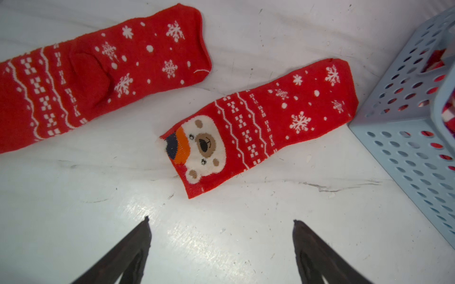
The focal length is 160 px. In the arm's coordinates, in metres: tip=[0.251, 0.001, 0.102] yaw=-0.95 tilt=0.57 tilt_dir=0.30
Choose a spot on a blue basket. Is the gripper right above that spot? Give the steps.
Blue basket: at (397, 124)
Spot straight below the gripper: (209, 193)
Offset right in the picture ~ 0.175 m
Offset up in the picture ~ 0.066 m
Picture right, in the arm's axes = (cos(yaw), sin(yaw)) = (cos(-0.95), sin(-0.95)) = (0.582, -0.813)
Picture up, in the arm's axes = (-sin(yaw), cos(yaw)) = (0.813, 0.582)
Move = offset right * picture right + offset up * picture up = 0.175 * (0.582, -0.813) + 0.066 * (0.813, 0.582) = (0.156, -0.104) m
New position = tip + move = (0.251, 0.001) + (0.156, -0.104) = (0.407, -0.103) m
Length of the move = sqrt(0.156**2 + (-0.104)**2) = 0.187 m
Lined up (within 0.02 m)? 0.187 >= 0.02, so no
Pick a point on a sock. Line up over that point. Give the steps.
Sock: at (76, 79)
Spot straight below the gripper: (209, 193)
Offset right in the picture ~ -0.127 m
Offset up in the picture ~ 0.108 m
Picture right, in the arm's axes = (cos(yaw), sin(yaw)) = (cos(-0.95), sin(-0.95)) = (0.582, -0.813)
Picture up, in the arm's axes = (-sin(yaw), cos(yaw)) = (0.813, 0.582)
Move = offset right * picture right + offset up * picture up = -0.127 * (0.582, -0.813) + 0.108 * (0.813, 0.582) = (0.014, 0.166) m
New position = tip + move = (0.251, 0.001) + (0.014, 0.166) = (0.265, 0.167) m
Length of the move = sqrt(0.014**2 + 0.166**2) = 0.167 m
Already lined up (within 0.02 m)? 0.167 >= 0.02, so no
